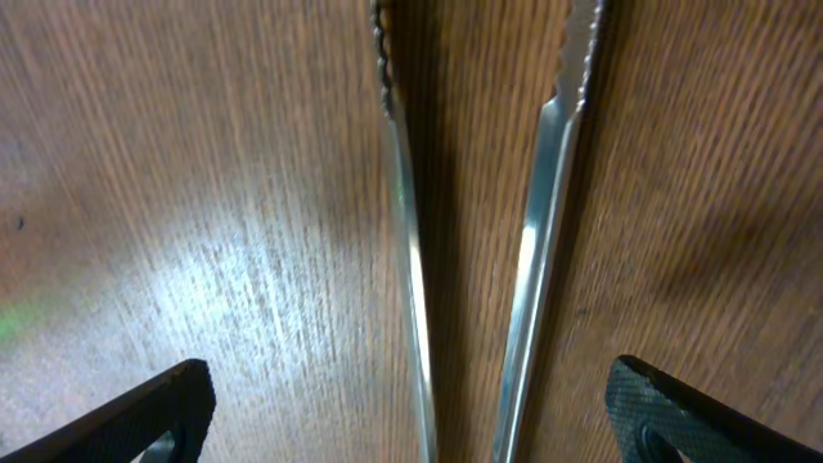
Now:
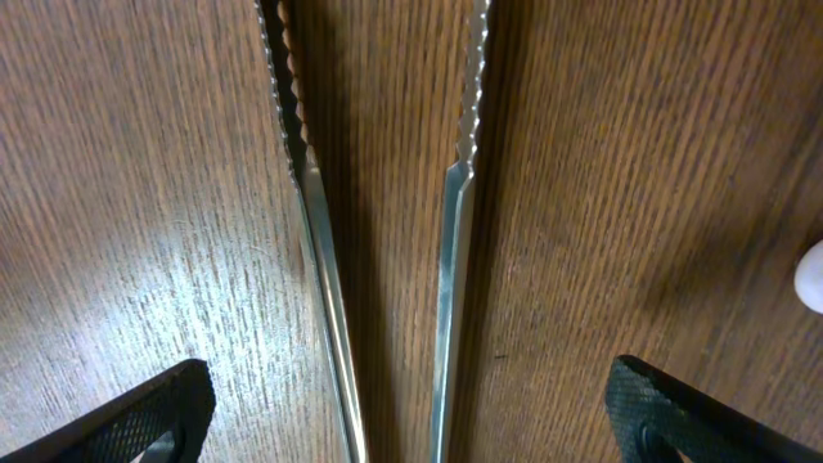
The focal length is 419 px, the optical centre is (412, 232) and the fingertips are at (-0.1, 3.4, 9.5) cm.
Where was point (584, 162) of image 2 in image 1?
[698, 95]
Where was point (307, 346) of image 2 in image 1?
[379, 297]
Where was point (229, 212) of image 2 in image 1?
[306, 156]
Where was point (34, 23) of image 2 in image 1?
out of view
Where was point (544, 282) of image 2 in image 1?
[637, 231]
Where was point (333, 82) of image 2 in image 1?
[424, 10]
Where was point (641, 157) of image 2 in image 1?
[767, 87]
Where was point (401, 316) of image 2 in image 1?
[479, 267]
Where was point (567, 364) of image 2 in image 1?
[654, 321]
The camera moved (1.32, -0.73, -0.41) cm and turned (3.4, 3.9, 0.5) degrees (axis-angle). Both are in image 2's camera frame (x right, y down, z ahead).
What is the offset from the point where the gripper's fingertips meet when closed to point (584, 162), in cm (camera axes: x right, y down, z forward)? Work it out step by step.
Same point in image 1: (698, 95)
Lens distortion: small
With the camera's turn undone = (698, 95) rotated by (-3.4, -3.9, -0.5) degrees = (653, 125)
Shift in x = 653 - 584 = 69 px
Pixels from centre = 653 - 412 = 241 px
Depth = (focal length * move right - pixels from centre * move ahead) / shift = (419 * 1.32 - 241 * (-0.41)) / 69 = (553.08 - (-98.81)) / 69 = 651.89 / 69 = 9.4 cm
Right of the camera = (x - centre x) * depth / focal length = (584 - 412) * 9.4 / 419 = 3.9 cm
Down from the camera = (y - centre y) * depth / focal length = (162 - 232) * 9.4 / 419 = -1.6 cm
From the fingertips = (right, down, depth) - fingertips = (3.9, -1.6, 9.4) - (-0.1, 3.4, 9.5) = (4.0, -5.0, -0.1) cm
Is that point where the fingertips would close? no
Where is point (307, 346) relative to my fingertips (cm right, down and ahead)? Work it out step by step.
Same point in image 1: (379, 297)
Lens distortion: small
With the camera's turn undone = (379, 297) rotated by (-3.4, -3.9, -0.5) degrees = (350, 324)
Shift in x = 350 - 307 = 43 px
Pixels from centre = 350 - 412 = -62 px
Depth = (focal length * move right - pixels from centre * move ahead) / shift = (419 * 1.32 - (-62) * (-0.41)) / 43 = (553.08 - 25.42) / 43 = 527.66 / 43 = 12.3 cm
Right of the camera = (x - centre x) * depth / focal length = (307 - 412) * 12.3 / 419 = -3.1 cm
Down from the camera = (y - centre y) * depth / focal length = (346 - 232) * 12.3 / 419 = 3.3 cm
From the fingertips = (right, down, depth) - fingertips = (-3.1, 3.3, 12.3) - (-0.1, 3.4, 9.5) = (-3.0, -0.1, 2.8) cm
Is that point where the fingertips would close? no
